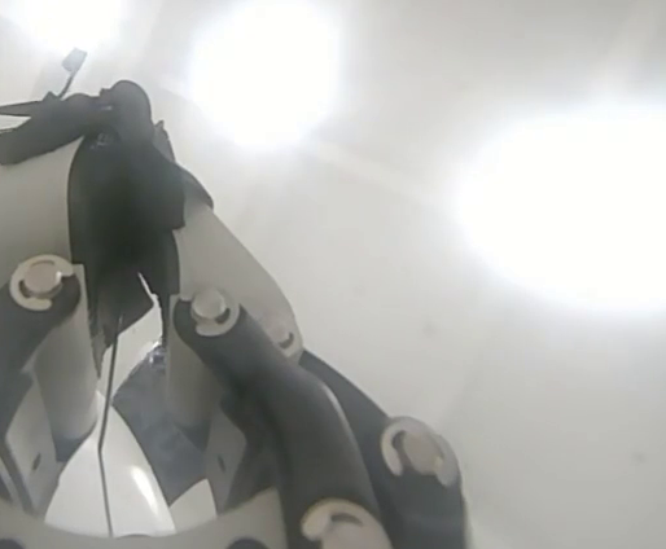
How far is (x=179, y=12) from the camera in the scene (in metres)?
3.009

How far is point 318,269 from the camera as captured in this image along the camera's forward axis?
8.847ft

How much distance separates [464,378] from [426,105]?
103.7cm

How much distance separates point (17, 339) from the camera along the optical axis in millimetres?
85

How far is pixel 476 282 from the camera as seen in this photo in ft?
7.993

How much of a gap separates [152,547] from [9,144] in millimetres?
94

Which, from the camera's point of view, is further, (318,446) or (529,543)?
(529,543)

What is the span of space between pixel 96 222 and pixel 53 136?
0.079ft

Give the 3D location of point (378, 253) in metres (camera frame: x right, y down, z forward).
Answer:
(0.153, -0.110, 2.579)

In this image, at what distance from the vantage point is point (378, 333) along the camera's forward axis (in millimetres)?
2585

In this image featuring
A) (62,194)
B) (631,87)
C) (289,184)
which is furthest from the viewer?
(289,184)

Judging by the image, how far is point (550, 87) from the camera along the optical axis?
2306 mm

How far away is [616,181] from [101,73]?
2550mm

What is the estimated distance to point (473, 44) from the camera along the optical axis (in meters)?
2.434

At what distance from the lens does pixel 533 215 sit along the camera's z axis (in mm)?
2000

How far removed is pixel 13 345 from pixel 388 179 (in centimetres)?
252.4

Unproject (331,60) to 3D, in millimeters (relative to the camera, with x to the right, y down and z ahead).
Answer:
(-8, -982, 2641)

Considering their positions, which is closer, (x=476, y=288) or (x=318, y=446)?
(x=318, y=446)

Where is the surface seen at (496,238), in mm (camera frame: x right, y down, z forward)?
(497, -149, 2217)

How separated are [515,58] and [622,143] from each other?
0.504 m

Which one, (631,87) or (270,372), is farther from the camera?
(631,87)

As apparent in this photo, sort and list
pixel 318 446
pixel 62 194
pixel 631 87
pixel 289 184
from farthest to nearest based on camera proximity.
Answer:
pixel 289 184
pixel 631 87
pixel 62 194
pixel 318 446

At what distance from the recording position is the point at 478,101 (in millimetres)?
2397
